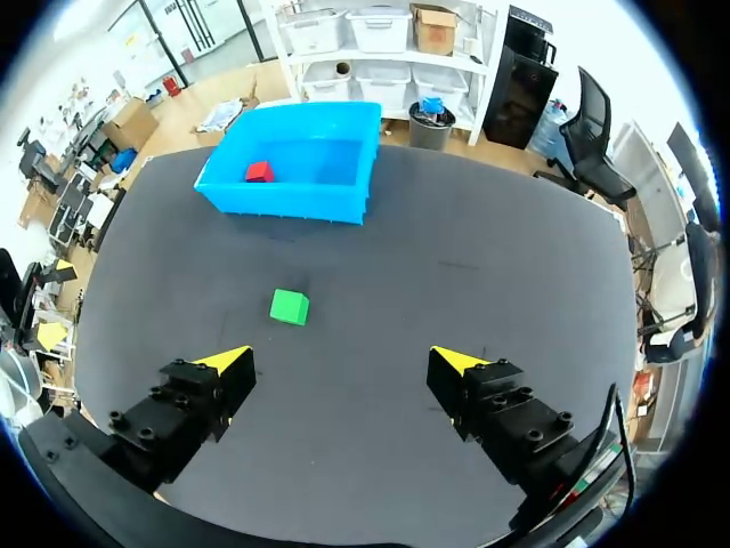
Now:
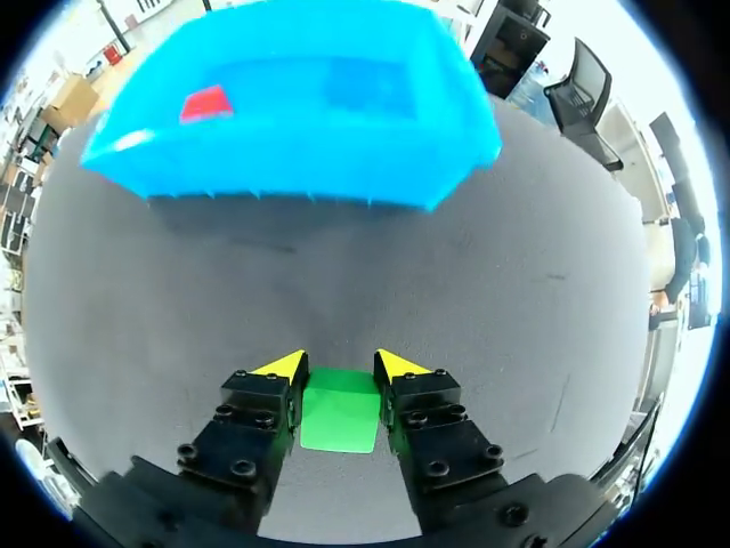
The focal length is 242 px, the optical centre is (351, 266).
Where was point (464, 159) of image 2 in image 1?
[351, 197]
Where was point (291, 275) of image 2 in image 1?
[291, 253]
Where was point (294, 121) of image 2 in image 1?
[289, 188]
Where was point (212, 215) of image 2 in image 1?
[260, 225]
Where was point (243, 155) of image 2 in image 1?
[274, 198]
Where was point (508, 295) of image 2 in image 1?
[408, 271]
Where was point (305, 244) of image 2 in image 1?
[300, 240]
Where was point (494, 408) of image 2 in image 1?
[397, 344]
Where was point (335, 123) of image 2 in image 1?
[301, 188]
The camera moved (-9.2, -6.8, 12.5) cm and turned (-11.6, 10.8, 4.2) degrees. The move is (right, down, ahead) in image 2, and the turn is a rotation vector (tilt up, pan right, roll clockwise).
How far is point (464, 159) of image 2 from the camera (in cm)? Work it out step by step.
Same point in image 1: (351, 197)
Lens distortion: too large to triangulate
Depth by eye: about 8.1 cm
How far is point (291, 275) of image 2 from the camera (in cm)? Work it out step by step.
Same point in image 1: (291, 253)
Lens distortion: small
Without the rotation = (291, 253) rotated by (11.6, -10.8, -4.2) degrees = (234, 207)
Disparity in y = 207 - 275 = -68 px
Pixels from centre = 207 - 266 = -59 px
Depth = (focal length * move down - pixels from centre * move ahead) / disparity = (242 * (-6.8) - (-59) * 12.5) / (-68) = (-1645.6 - (-737.5)) / (-68) = -908.1 / (-68) = 13.4 cm
